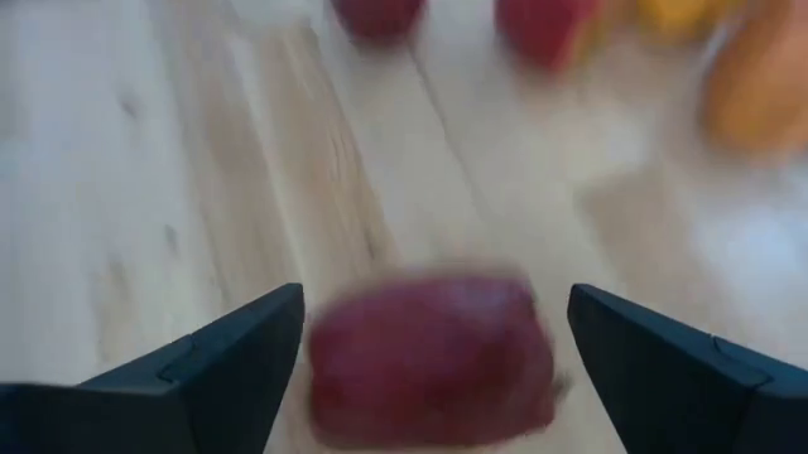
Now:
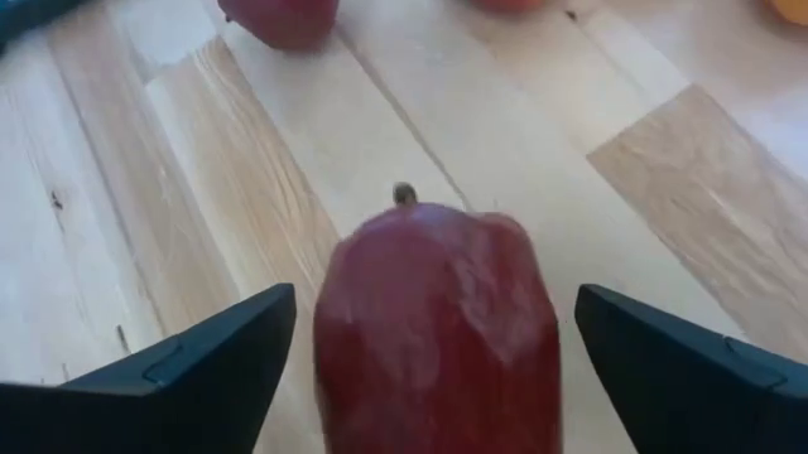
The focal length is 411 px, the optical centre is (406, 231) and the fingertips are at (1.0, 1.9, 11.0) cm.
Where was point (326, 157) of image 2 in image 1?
[378, 142]
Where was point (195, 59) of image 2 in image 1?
[283, 34]
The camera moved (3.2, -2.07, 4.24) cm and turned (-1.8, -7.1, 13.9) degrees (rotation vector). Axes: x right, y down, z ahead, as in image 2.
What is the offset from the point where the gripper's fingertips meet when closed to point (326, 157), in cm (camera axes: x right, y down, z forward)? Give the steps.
Same point in image 1: (378, 142)
Lens distortion: small
With the camera's turn undone = (378, 142) rotated by (1.8, 7.1, -13.9) degrees = (406, 132)
Disparity in x = 406 - 326 = 80 px
Pixels from centre = 406 - 406 = 0 px
Depth = (focal length × move right - pixels from centre × move ahead) / disparity = (411 × 3.2 - 0 × 4.24) / 80 = (1315.2 - 0) / 80 = 1315.2 / 80 = 16.4 cm
Right of the camera = (x - centre x) × depth / focal length = (326 - 406) × 16.4 / 411 = -3.2 cm
Down from the camera = (y - centre y) × depth / focal length = (157 - 231) × 16.4 / 411 = -3.0 cm
Offset = (right, down, depth) - fingertips = (-3.2, -3.0, 16.4) - (1.0, 1.9, 11.0) = (-4.2, -4.9, 5.4) cm
Between the fingers? no
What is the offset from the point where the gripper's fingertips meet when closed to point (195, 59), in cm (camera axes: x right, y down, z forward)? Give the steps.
Same point in image 1: (283, 34)
Lens distortion: small
With the camera's turn undone = (283, 34) rotated by (1.8, 7.1, -13.9) degrees = (291, 54)
Disparity in x = 291 - 195 = 96 px
Pixels from centre = 291 - 406 = -115 px
Depth = (focal length × move right - pixels from centre × move ahead) / disparity = (411 × 3.2 - (-115) × 4.24) / 96 = (1315.2 - (-487.6)) / 96 = 1802.8 / 96 = 18.8 cm
Right of the camera ≈ -9.8 cm
Down from the camera ≈ -8.0 cm
Offset = (right, down, depth) - fingertips = (-9.8, -8.0, 18.8) - (1.0, 1.9, 11.0) = (-10.8, -9.9, 7.8) cm
Between the fingers? no
